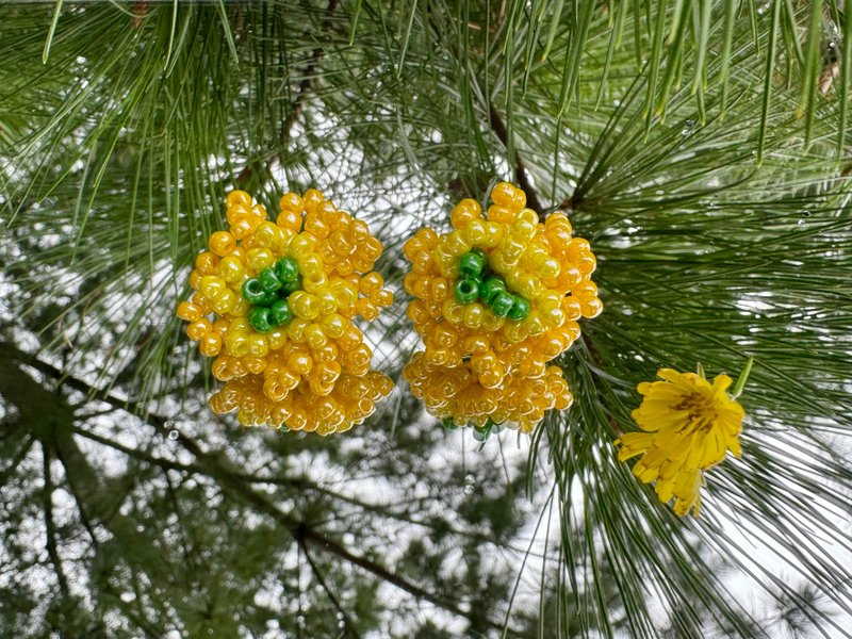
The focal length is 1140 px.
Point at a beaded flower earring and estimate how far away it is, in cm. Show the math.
Location: (496, 312)
Endpoints: (475, 436), (518, 189)
Apparent size = √((518 - 475)² + (436 - 189)²) = 251 px
Actual size ≈ 2.8 cm
Depth = focal length · actual size / apparent size = 1140 · 2.8 / 251 = 12.7 cm
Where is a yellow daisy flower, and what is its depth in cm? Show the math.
Location: (682, 433)
Endpoints: (660, 500), (702, 376)
Apparent size = √((702 - 660)² + (500 - 376)²) = 131 px
Actual size ≈ 1.3 cm
Depth = focal length · actual size / apparent size = 1140 · 1.3 / 131 = 11.3 cm
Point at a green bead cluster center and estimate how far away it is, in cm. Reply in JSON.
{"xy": [487, 288], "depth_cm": 12.3}
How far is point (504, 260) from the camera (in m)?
0.12
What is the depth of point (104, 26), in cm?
16.1
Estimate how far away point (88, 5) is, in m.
0.16
